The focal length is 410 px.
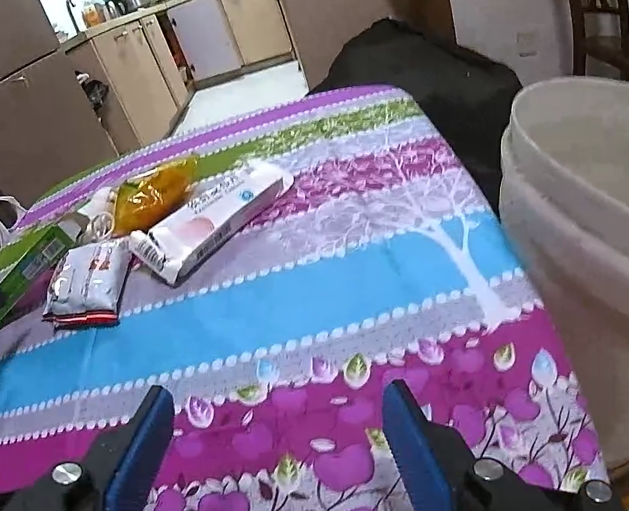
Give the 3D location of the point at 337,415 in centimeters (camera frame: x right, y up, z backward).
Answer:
(1.2, -7.5, -18.0)

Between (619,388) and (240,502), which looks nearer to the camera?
(240,502)

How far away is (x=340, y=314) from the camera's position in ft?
0.747

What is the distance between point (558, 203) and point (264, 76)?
2.913 m

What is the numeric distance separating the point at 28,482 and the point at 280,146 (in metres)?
0.378

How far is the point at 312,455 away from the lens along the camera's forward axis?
16.7 cm

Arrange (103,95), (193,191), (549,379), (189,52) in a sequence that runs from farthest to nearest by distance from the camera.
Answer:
1. (189,52)
2. (103,95)
3. (193,191)
4. (549,379)

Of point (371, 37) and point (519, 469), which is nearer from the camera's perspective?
point (519, 469)

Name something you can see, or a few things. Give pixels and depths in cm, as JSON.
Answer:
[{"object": "green carton", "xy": [26, 261], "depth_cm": 28.4}]

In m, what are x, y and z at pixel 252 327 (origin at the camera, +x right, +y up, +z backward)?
(-0.037, -0.043, -0.235)

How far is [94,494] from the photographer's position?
0.061m

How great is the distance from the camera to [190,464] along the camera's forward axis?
174 millimetres

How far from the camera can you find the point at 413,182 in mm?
309

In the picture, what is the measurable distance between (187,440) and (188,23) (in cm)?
317.2

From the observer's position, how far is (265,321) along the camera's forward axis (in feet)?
0.776

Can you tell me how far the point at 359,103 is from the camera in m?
0.461

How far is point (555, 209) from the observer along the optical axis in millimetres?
182

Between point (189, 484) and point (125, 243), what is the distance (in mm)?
209
